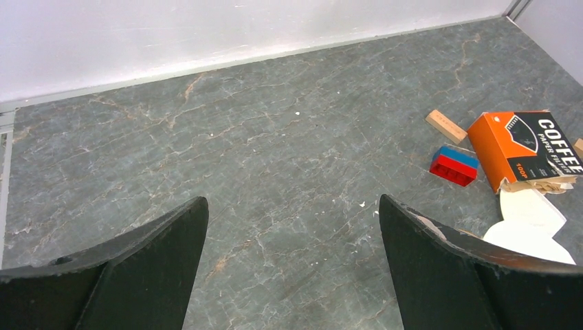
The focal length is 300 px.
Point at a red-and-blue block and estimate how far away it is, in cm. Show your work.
Location: (454, 166)
Endpoints: (433, 157), (476, 175)
Size in the image = √((476 − 433)² + (175 − 157)²) = 47 px
Real size ≈ 7.2 cm
Distance = focal length × real size / size in the image = 300 × 7.2 / 47 = 46.0 cm
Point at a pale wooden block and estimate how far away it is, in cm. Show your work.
Location: (450, 130)
Endpoints: (429, 114), (462, 139)
Size in the image = √((462 − 429)² + (139 − 114)²) = 41 px
Real size ≈ 7.3 cm
Distance = focal length × real size / size in the image = 300 × 7.3 / 41 = 53.4 cm
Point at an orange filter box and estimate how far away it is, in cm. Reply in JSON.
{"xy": [525, 151], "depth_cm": 47.8}
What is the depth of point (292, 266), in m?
0.416
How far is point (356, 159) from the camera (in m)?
0.509
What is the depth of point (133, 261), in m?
0.081
